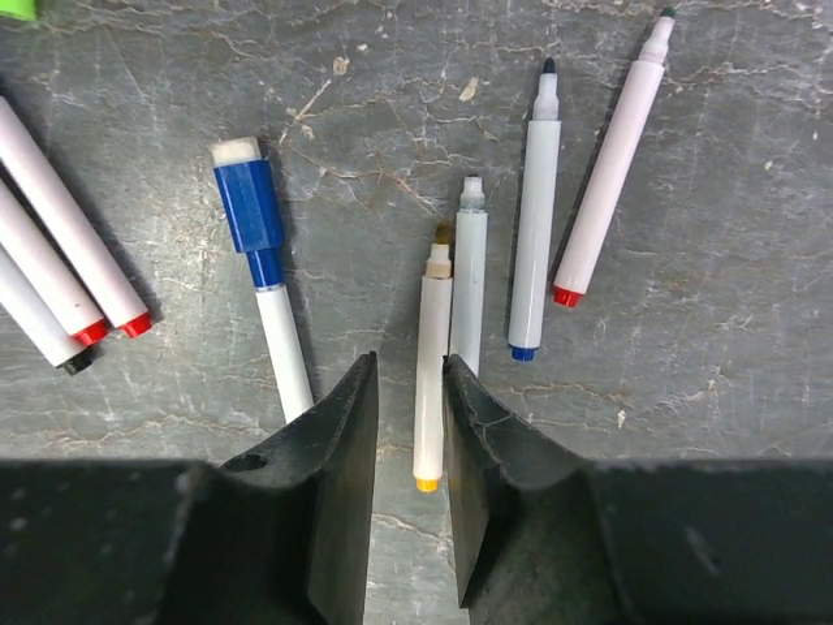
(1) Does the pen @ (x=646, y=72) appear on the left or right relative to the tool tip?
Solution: right
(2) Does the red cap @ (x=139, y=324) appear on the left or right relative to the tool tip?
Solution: left
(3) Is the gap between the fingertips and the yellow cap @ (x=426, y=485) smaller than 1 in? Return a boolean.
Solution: false
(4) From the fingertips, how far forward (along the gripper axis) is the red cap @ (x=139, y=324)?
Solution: roughly 0.010 m
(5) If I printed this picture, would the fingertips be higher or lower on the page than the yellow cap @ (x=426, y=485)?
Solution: higher
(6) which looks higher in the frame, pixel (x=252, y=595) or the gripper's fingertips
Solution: the gripper's fingertips
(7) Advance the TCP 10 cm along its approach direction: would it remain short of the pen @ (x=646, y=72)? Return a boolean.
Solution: false
